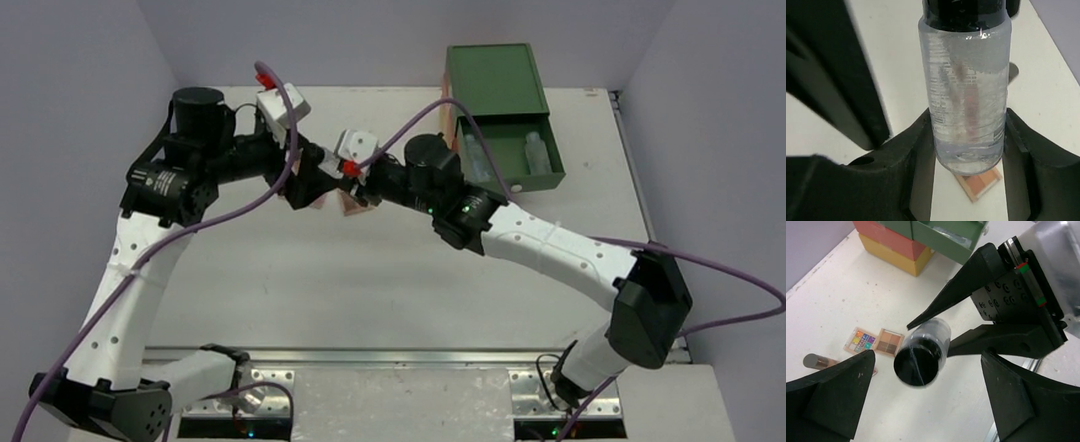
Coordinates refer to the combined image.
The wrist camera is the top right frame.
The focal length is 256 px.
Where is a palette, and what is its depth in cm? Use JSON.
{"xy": [978, 183], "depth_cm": 42.5}
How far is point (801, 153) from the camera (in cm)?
36.0
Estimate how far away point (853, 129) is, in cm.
7.8
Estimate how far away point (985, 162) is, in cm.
11.8
